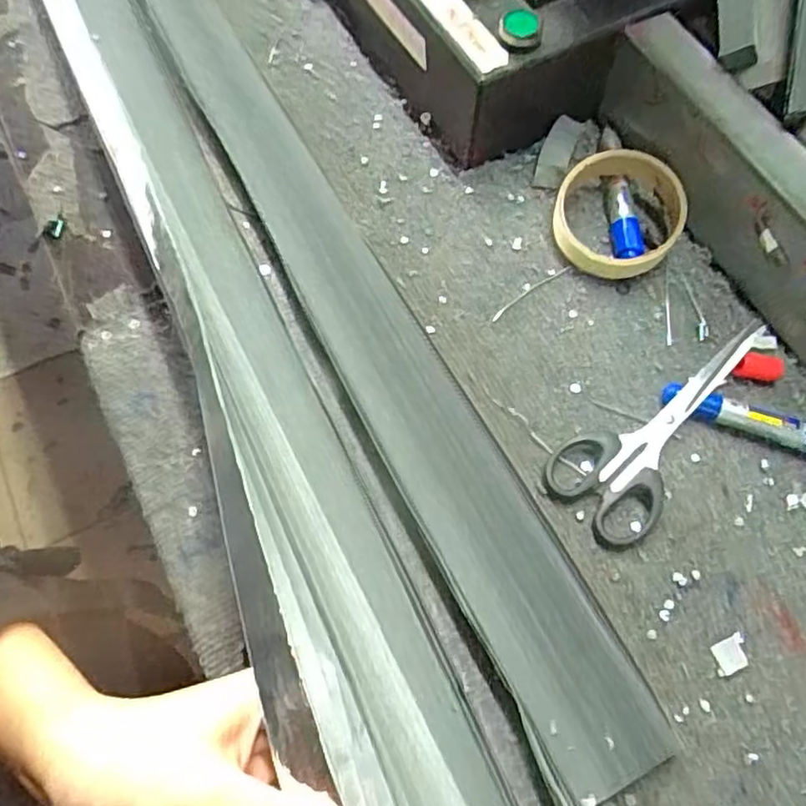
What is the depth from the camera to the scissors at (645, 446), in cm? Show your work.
Opposite edges: (592, 523), (776, 340)
Physical size across the view: about 16.0 cm
Size in pixels = sqrt((776 - 592)^2 + (523 - 340)^2) = 260 px
Focal length: about 660 px
Distance from the camera = focal length * physical size / size in pixels = 660 * 16.0 / 260 = 40.6 cm
